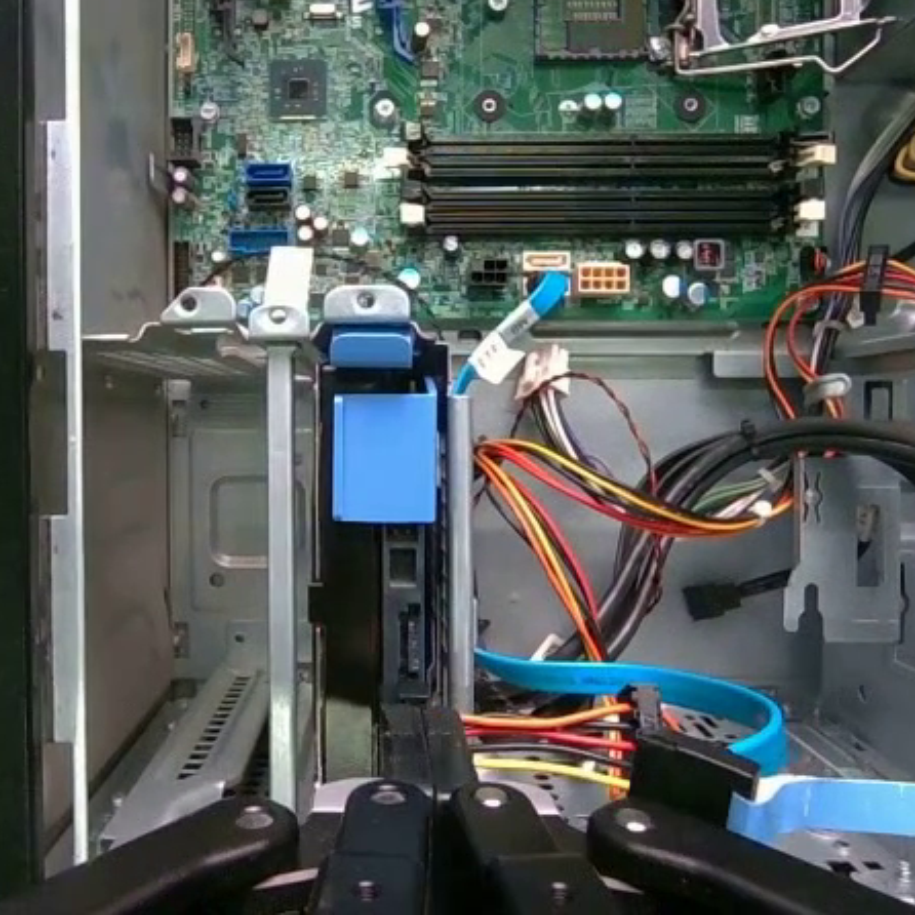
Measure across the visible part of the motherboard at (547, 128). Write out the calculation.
Actual size ≈ 24.2 cm
Edges: (171, 128), (825, 128)
Size in the image = 825 - 171 = 654 px
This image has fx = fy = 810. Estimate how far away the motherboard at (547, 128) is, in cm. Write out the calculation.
Depth = focal length × actual size / size in the image = 810 × 24.2 / 654 = 30.0 cm
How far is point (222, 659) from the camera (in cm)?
31.8
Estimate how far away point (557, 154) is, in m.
0.29
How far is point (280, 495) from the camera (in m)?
0.17
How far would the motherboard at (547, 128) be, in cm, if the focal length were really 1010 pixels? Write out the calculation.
Depth = focal length × actual size / size in the image = 1010 × 24.2 / 654 = 37.4 cm
